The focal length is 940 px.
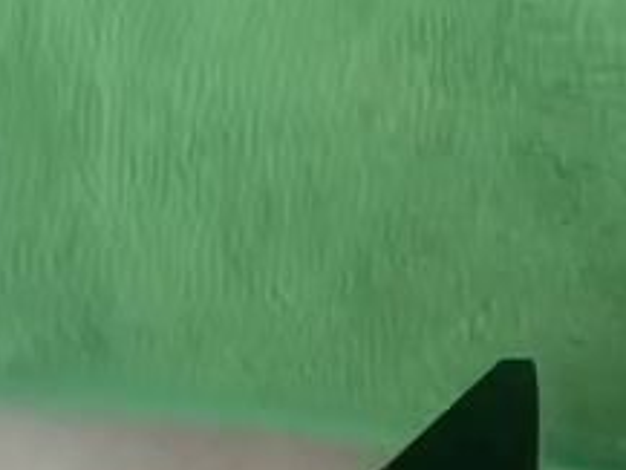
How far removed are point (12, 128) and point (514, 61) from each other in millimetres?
65

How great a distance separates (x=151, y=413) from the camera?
12.9cm

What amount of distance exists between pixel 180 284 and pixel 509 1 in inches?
2.21

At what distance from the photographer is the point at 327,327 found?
0.124m

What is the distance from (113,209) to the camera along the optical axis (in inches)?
5.01

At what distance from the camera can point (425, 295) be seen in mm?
121

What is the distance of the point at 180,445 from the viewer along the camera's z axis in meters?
0.133

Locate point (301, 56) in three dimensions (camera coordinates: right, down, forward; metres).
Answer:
(-0.001, -0.023, 0.125)

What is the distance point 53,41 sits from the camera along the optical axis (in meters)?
0.129

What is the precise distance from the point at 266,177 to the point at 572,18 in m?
0.045

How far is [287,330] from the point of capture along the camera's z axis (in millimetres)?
125

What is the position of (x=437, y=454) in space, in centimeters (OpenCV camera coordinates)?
(1.1, 1.8, 7.8)

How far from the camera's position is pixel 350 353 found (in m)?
0.123

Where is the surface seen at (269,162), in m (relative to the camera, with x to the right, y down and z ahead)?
(-0.005, -0.009, 0.125)

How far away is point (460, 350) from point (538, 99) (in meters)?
0.034

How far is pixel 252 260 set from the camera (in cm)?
12.5
